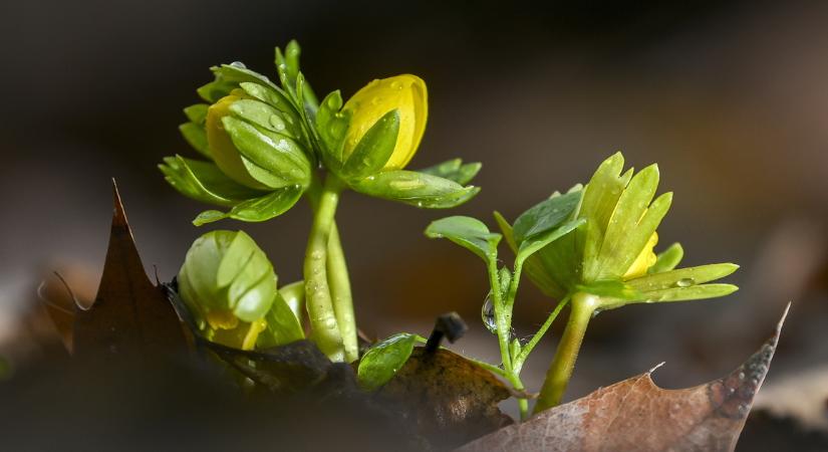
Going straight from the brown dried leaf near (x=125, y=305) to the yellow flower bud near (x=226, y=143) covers 1.2 in.
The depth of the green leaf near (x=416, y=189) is 7.8 in.
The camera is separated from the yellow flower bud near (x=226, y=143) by 7.6 in.
